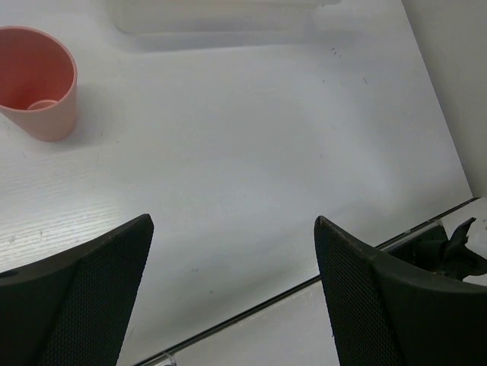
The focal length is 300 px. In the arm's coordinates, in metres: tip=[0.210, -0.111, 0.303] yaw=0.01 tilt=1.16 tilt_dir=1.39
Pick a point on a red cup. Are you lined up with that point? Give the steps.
Red cup: pixel (38, 68)
Where the gripper would land if lowered vertically: (154, 243)
Error right in the picture ~ -0.148 m
Error up in the picture ~ 0.180 m
Picture right, in the arm's axes = (cos(yaw), sin(yaw)) = (cos(0.01), sin(0.01)) = (1.000, 0.010)
Picture up, in the arm's axes = (-sin(yaw), cos(yaw)) = (-0.010, 1.000)
Move = error right * picture right + error up * picture up = -0.148 * (1.000, 0.010) + 0.180 * (-0.010, 1.000) = (-0.150, 0.179) m
New position = tip + move = (0.210, -0.111) + (-0.150, 0.179) = (0.060, 0.068) m
Distance to move = sqrt((-0.150)**2 + 0.179**2) = 0.234 m
Lined up (within 0.02 m)? 0.234 >= 0.02, so no
